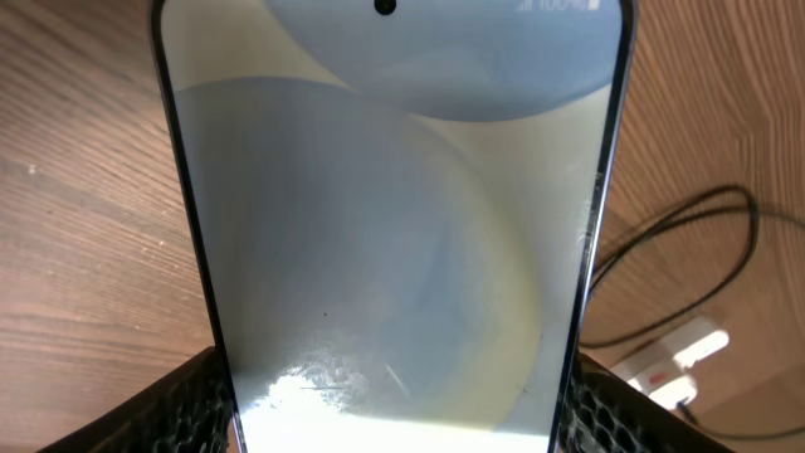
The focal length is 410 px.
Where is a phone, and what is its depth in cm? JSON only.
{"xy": [393, 125], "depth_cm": 6.7}
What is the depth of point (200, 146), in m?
0.069
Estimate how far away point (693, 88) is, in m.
0.242
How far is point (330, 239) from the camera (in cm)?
7.4
